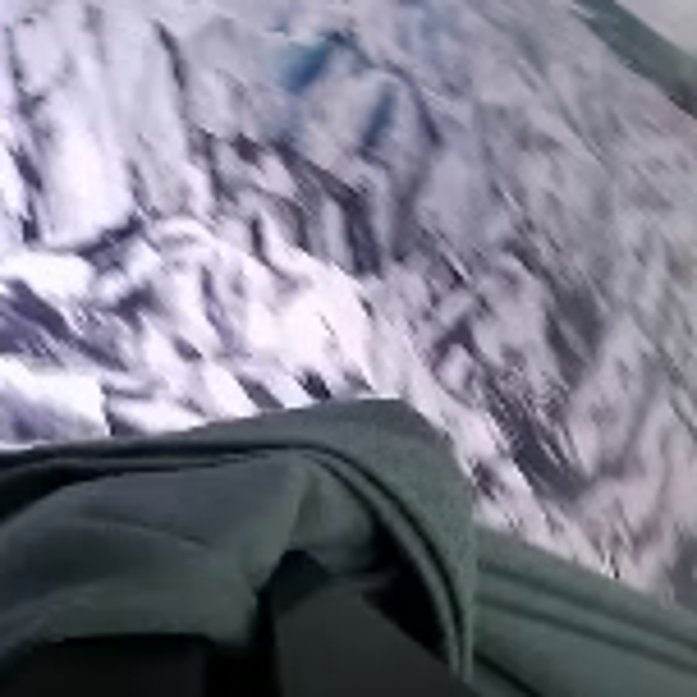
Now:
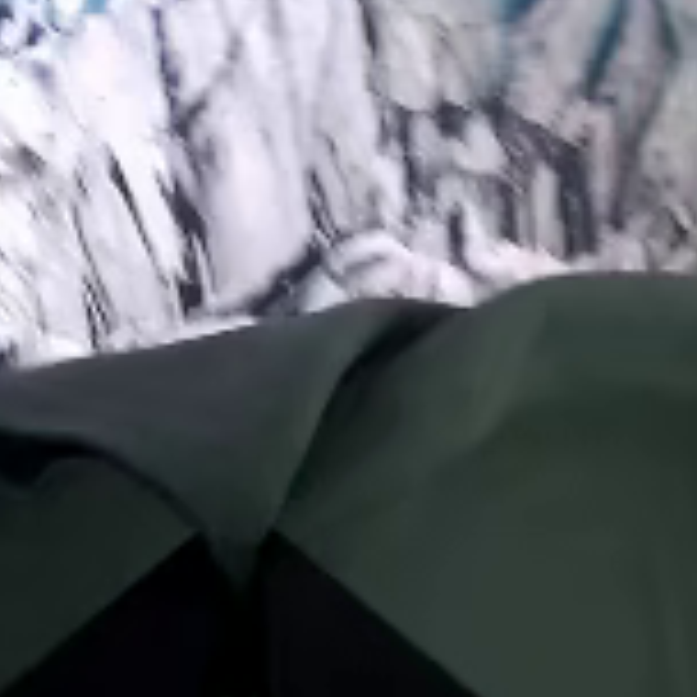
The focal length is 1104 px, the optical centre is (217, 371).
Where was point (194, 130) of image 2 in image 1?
[36, 115]
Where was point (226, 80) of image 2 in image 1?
[63, 86]
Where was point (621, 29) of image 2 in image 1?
[389, 115]
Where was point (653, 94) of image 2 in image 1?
[421, 167]
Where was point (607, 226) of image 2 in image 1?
[390, 258]
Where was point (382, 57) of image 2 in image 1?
[190, 95]
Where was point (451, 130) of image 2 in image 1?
[249, 158]
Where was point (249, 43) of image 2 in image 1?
[81, 64]
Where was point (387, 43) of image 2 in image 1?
[193, 86]
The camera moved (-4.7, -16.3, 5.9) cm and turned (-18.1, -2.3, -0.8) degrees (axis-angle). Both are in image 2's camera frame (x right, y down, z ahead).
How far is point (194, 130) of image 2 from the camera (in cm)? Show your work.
Match in image 1: (36, 115)
Lens distortion: small
Without the rotation = (36, 115) rotated by (18.1, 2.3, 0.8) degrees = (67, -296)
Parallax in y = -296 - 130 = -426 px
Pixels from centre = -296 - 371 = -667 px
Depth = (focal length * move down - pixels from centre * move ahead) / parallax = (1104 * (-16.3) - (-667) * 5.9) / (-426) = (-17995.2 - (-3935.3)) / (-426) = -14059.9 / (-426) = 33.0 cm
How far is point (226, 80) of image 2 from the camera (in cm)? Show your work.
Match in image 1: (63, 86)
Lens distortion: small
Without the rotation = (63, 86) rotated by (18.1, 2.3, 0.8) degrees = (96, -334)
Parallax in y = -334 - 80 = -414 px
Pixels from centre = -334 - 371 = -705 px
Depth = (focal length * move down - pixels from centre * move ahead) / parallax = (1104 * (-16.3) - (-705) * 5.9) / (-414) = (-17995.2 - (-4159.5)) / (-414) = -13835.7 / (-414) = 33.4 cm
